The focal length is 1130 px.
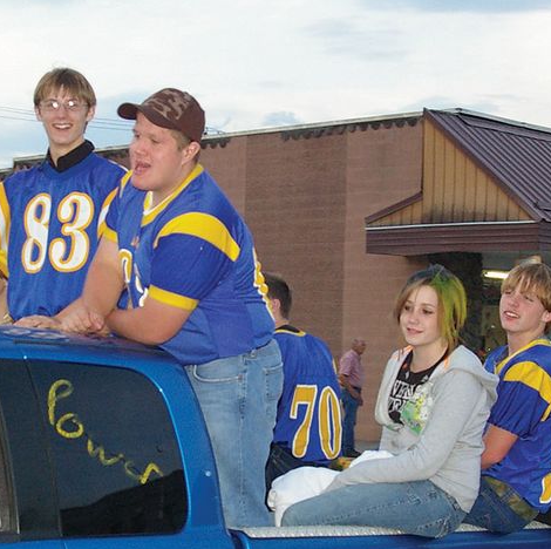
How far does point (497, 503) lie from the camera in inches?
147

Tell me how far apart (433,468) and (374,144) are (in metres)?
16.9

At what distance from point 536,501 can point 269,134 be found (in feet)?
60.1

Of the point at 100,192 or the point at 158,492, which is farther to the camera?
the point at 100,192

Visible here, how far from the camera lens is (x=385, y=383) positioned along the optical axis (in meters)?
4.21

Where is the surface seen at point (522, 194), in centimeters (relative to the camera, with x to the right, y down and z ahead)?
(382, -124, 1747)

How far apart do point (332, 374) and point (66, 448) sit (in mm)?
3107

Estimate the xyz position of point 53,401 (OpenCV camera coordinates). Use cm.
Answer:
(-55, 31, 278)

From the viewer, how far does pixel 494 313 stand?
1985cm

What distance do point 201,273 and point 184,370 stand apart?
1.15ft

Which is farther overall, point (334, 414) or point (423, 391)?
point (334, 414)

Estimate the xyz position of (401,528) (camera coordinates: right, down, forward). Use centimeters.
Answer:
(38, 76, 338)

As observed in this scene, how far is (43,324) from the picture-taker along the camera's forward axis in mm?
3524

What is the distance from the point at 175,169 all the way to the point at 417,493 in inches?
50.2

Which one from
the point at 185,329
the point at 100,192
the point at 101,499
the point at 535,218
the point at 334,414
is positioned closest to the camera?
the point at 101,499

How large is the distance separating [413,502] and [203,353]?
2.59 ft

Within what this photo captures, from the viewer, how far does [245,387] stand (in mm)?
3480

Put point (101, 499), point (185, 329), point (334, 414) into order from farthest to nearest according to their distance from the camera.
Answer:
1. point (334, 414)
2. point (185, 329)
3. point (101, 499)

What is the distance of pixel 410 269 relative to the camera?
775 inches

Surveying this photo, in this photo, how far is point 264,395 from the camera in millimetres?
3551

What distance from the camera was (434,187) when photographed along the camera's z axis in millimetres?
18821

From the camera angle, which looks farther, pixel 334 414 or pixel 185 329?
pixel 334 414

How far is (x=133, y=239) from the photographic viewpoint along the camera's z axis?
12.2ft
